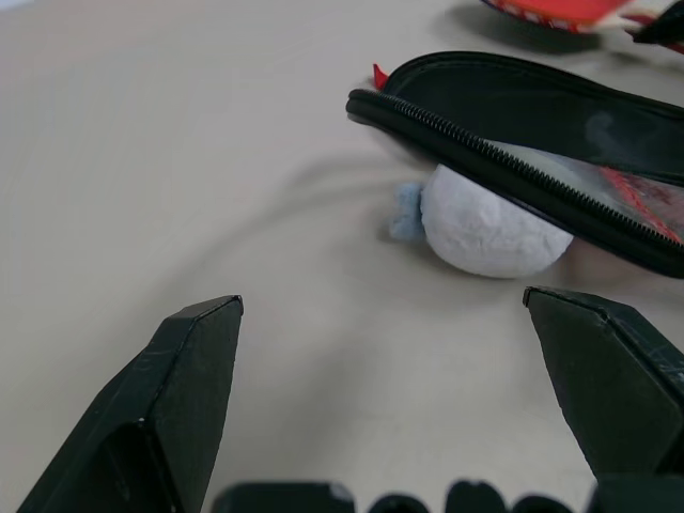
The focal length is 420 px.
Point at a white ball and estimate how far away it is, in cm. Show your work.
Location: (485, 235)
Edge pixels: (421, 200), (545, 268)
Size in the image = sqrt((545 - 421)^2 + (268 - 200)^2) = 141 px
Actual size: about 5.9 cm
Distance from the camera = focal length * actual size / size in the image = 420 * 5.9 / 141 = 17.6 cm
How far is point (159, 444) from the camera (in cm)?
6.0
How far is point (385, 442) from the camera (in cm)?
15.9
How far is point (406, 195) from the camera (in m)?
0.20
